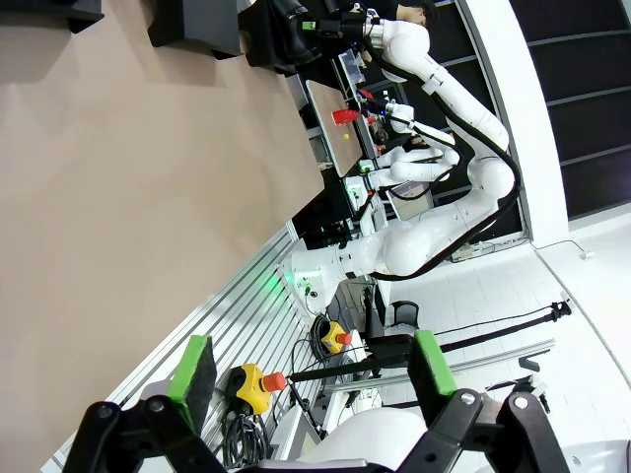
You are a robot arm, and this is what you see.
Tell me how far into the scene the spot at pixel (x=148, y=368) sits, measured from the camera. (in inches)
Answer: I'd say 19.6 in.
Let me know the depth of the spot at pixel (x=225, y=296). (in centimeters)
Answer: Roughly 74.9 cm.
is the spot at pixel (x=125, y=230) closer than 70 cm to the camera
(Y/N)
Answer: Y
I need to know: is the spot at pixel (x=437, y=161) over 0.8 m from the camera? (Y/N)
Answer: Y
